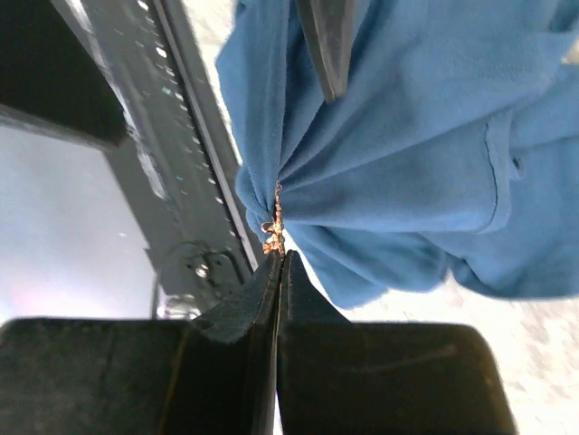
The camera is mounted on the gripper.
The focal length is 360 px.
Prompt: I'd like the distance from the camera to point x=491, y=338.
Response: 13.1 inches

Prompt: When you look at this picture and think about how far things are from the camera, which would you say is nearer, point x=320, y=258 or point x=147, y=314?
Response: Point x=320, y=258

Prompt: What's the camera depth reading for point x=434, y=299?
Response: 13.1 inches

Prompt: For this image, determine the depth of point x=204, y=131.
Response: 13.1 inches

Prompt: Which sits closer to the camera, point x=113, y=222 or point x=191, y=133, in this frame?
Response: Point x=191, y=133

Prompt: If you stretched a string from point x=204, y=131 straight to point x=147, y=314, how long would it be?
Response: 10.5 inches

